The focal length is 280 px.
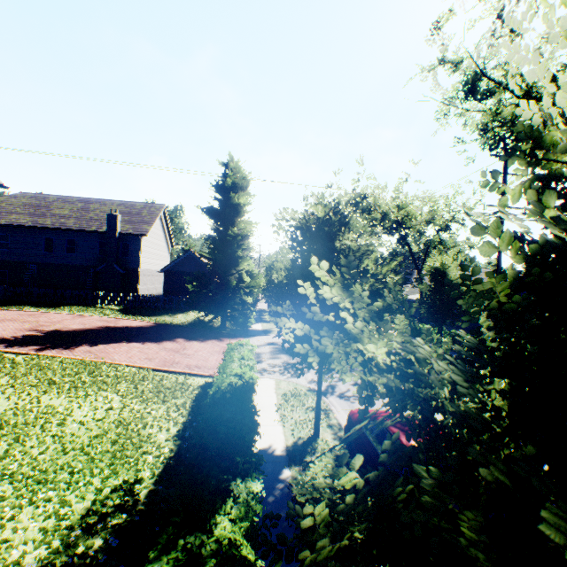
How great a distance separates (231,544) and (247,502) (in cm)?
82

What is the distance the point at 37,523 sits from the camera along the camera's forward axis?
4.75 meters

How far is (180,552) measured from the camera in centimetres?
312

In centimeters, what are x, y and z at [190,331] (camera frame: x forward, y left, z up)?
(2111, 696, -360)

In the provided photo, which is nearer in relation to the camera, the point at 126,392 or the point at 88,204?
the point at 126,392

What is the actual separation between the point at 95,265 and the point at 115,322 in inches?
457

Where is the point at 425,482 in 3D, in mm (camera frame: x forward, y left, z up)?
(1106, -555, -776)

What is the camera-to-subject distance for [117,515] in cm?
512

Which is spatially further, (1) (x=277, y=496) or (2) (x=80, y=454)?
(2) (x=80, y=454)

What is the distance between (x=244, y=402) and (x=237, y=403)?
54 cm

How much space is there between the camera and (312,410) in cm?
1009

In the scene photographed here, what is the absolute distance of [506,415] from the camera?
3.58 ft

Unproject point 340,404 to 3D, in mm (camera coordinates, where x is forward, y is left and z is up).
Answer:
(11055, -2228, -4716)

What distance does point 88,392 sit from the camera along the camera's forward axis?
9242 mm

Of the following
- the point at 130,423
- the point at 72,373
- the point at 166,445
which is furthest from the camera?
the point at 72,373

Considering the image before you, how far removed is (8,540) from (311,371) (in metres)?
11.9

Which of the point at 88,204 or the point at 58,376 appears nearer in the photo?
the point at 58,376

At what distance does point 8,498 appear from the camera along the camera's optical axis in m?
5.03

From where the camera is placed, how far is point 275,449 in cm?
769

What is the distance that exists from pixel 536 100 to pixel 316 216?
53.8 ft

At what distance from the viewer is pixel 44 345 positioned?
521 inches

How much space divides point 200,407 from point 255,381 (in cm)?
298

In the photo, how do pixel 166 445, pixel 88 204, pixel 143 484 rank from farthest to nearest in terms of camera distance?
pixel 88 204 → pixel 166 445 → pixel 143 484
